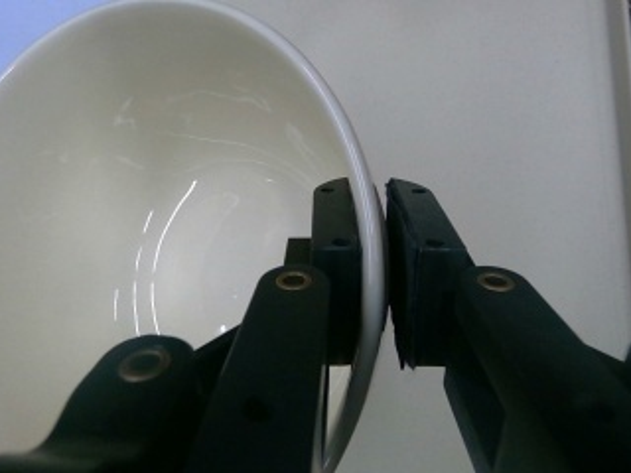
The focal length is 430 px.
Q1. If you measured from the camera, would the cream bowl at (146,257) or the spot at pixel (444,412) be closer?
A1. cream bowl at (146,257)

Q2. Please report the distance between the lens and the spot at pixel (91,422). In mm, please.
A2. 52

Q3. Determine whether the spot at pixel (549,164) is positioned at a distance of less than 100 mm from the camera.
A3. no

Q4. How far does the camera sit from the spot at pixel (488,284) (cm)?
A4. 7.3

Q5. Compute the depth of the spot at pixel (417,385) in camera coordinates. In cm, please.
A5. 24.1

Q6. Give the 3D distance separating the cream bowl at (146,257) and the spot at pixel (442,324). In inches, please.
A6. 4.4

